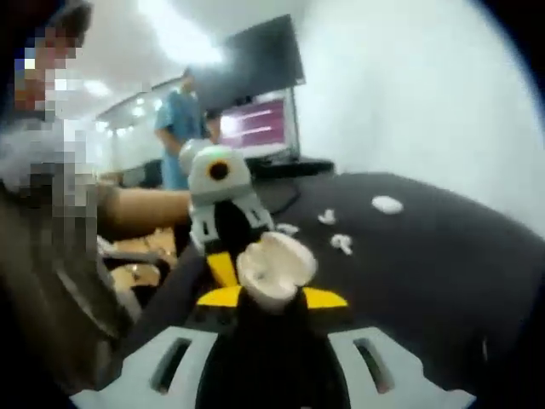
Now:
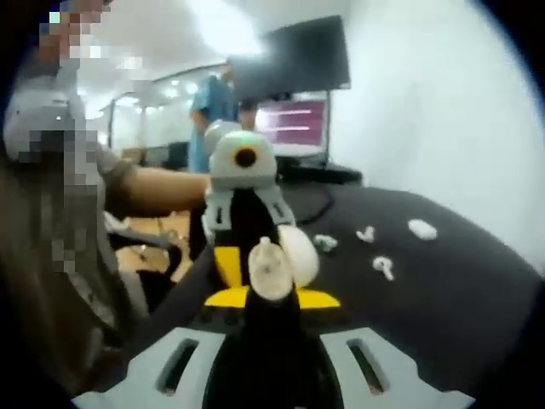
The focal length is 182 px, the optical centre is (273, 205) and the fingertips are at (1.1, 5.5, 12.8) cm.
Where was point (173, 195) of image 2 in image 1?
[156, 214]
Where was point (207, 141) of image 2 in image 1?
[182, 160]
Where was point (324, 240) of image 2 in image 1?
[284, 228]
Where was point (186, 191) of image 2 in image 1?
[168, 209]
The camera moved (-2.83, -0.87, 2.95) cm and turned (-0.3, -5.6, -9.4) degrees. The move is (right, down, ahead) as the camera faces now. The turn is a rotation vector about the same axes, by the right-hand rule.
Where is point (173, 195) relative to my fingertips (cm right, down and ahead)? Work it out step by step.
Same point in image 1: (156, 214)
Lens distortion: too large to triangulate
Depth ≈ 27.6 cm
Right of the camera ≈ -17.0 cm
Down from the camera ≈ -1.7 cm
From the fingertips = (right, down, depth) − fingertips = (-17.0, -1.7, 27.6) − (1.1, 5.5, 12.8) = (-18.1, -7.2, 14.8) cm
If I closed now, would that point be between the fingertips? no
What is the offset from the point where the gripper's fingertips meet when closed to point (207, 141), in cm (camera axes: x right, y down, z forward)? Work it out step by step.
Same point in image 1: (182, 160)
Lens distortion: too large to triangulate
Depth ≈ 19.4 cm
Right of the camera ≈ -7.7 cm
Down from the camera ≈ -7.6 cm
From the fingertips = (right, down, depth) − fingertips = (-7.7, -7.6, 19.4) − (1.1, 5.5, 12.8) = (-8.8, -13.1, 6.6) cm
If I closed now, would that point be between the fingertips? no
